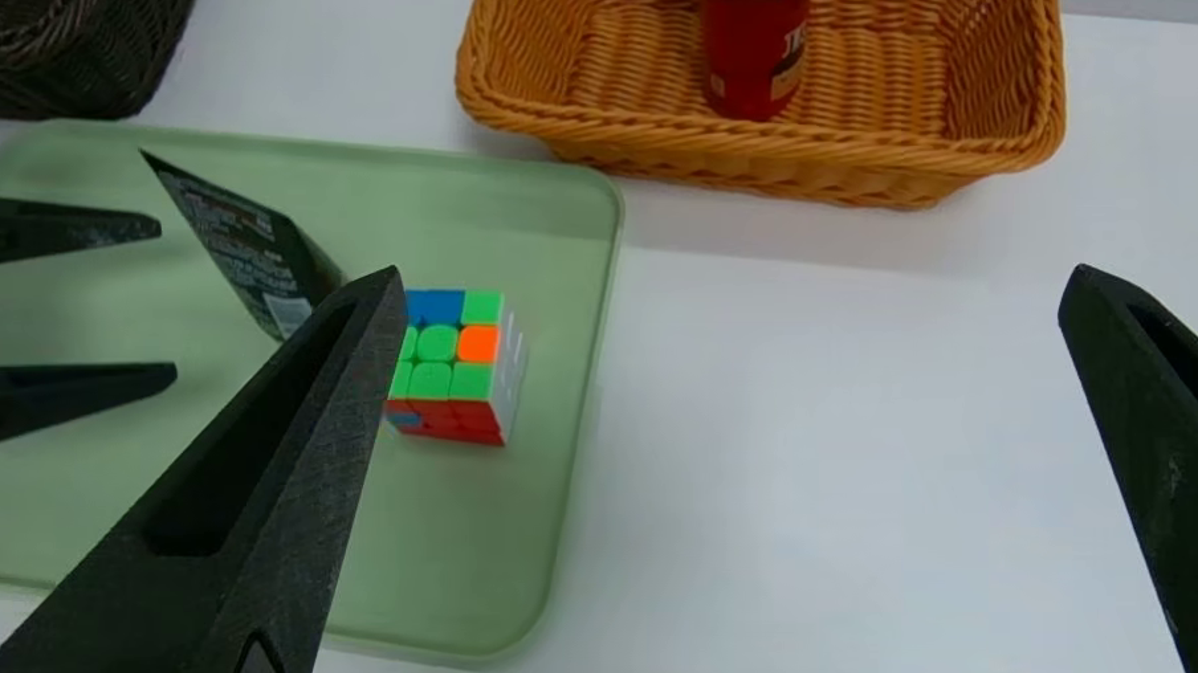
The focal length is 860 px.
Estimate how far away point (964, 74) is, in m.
0.500
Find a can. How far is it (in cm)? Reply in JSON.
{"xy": [763, 16], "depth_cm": 43.2}
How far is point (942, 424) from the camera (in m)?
0.427
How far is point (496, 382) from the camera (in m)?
0.393
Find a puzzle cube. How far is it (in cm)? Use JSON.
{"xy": [452, 400], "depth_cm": 38.0}
